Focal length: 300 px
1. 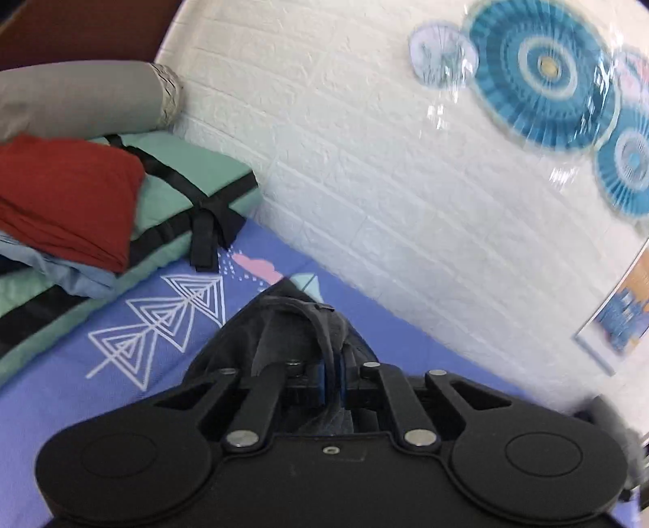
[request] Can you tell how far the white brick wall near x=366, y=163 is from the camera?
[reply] In camera coordinates, the white brick wall near x=366, y=163 has a depth of 0.480 m.
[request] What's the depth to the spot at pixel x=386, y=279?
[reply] The estimated depth of the spot at pixel x=386, y=279 from the camera is 0.552 m.
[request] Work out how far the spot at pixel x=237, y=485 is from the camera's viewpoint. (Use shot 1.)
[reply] The camera sees the spot at pixel x=237, y=485 at a depth of 0.044 m.
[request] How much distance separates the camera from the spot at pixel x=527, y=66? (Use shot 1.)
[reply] Seen from the camera, the spot at pixel x=527, y=66 lies at a depth of 0.320 m.
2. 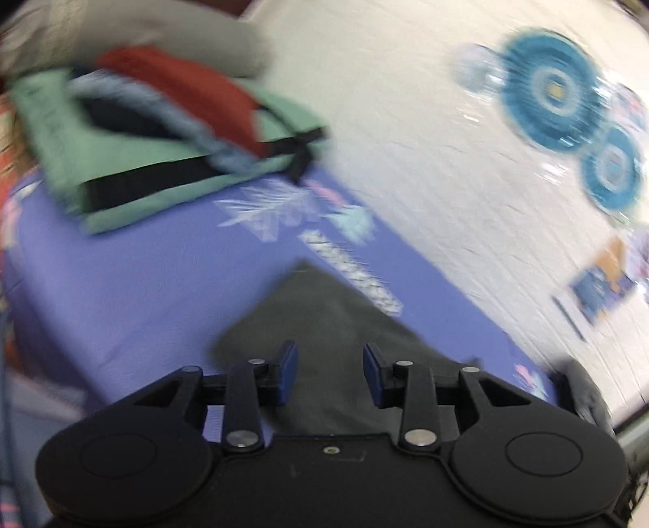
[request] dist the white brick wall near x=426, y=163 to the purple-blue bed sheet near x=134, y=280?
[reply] distance from the white brick wall near x=426, y=163 to the purple-blue bed sheet near x=134, y=280 is roughly 0.617 m
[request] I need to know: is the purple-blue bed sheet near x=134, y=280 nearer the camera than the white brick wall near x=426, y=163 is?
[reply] Yes.
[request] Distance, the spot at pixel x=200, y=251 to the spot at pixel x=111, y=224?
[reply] The real-world distance between the spot at pixel x=200, y=251 and the spot at pixel x=111, y=224 is approximately 0.098 m.
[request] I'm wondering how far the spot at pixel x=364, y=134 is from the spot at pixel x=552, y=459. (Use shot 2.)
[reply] The 3D distance between the spot at pixel x=552, y=459 and the spot at pixel x=364, y=134 comes to 0.705 m.
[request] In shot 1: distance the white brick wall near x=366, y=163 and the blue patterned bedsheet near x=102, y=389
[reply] The white brick wall near x=366, y=163 and the blue patterned bedsheet near x=102, y=389 are 0.483 m apart.
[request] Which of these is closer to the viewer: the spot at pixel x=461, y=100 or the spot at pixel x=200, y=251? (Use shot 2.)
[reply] Of the spot at pixel x=200, y=251 and the spot at pixel x=461, y=100, the one nearer the lens is the spot at pixel x=200, y=251.
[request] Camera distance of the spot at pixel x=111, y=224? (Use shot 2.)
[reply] The photo places the spot at pixel x=111, y=224 at a depth of 0.216 m.
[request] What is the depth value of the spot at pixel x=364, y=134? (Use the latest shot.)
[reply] Seen from the camera, the spot at pixel x=364, y=134 lies at a depth of 0.642 m.
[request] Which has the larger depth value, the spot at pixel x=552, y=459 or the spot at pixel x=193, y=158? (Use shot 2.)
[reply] Between the spot at pixel x=552, y=459 and the spot at pixel x=193, y=158, the greater distance from the camera belongs to the spot at pixel x=193, y=158.
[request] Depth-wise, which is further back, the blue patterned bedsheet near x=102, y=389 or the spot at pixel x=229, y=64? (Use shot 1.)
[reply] Of the pair the blue patterned bedsheet near x=102, y=389 and the spot at pixel x=229, y=64, the one farther out is the spot at pixel x=229, y=64.
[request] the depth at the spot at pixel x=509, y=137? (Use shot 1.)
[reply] The spot at pixel x=509, y=137 has a depth from the camera of 0.385 m.
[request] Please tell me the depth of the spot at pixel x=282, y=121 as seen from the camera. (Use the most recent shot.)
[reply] The spot at pixel x=282, y=121 sits 0.499 m from the camera.
